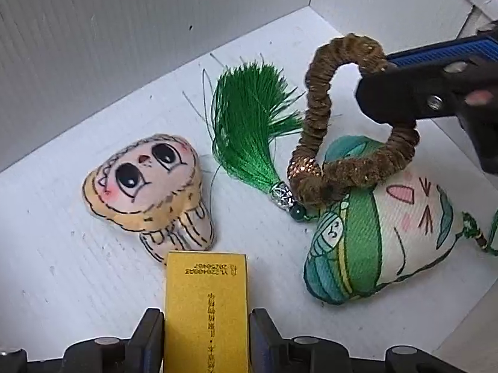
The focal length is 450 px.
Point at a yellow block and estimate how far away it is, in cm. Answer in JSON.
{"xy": [205, 314], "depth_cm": 14.8}
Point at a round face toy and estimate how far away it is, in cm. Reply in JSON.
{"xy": [144, 187], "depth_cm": 17.8}
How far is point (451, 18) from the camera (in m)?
0.180
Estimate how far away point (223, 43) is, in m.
0.251
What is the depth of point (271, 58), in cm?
24.9
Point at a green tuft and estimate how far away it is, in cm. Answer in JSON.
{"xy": [252, 94], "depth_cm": 23.4}
